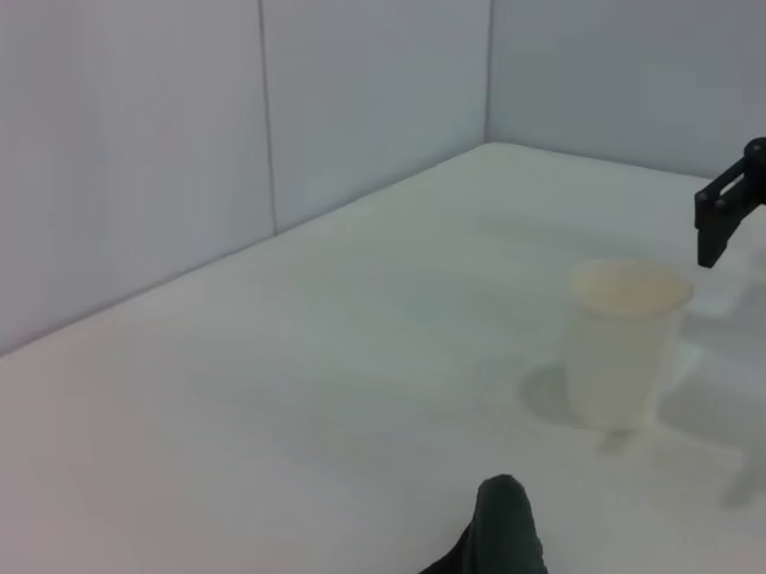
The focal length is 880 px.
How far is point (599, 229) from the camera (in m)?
0.783
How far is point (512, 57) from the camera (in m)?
0.979
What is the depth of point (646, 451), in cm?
47.9
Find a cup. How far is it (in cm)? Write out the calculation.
Pixel: (630, 302)
Edges: (619, 431), (634, 262)
Apparent span = √((634 - 619)² + (431 - 262)²) = 170 px
True span ≈ 9.7 cm
Distance from the camera = focal length · true span / apparent span = 880 · 9.7 / 170 = 50.2 cm
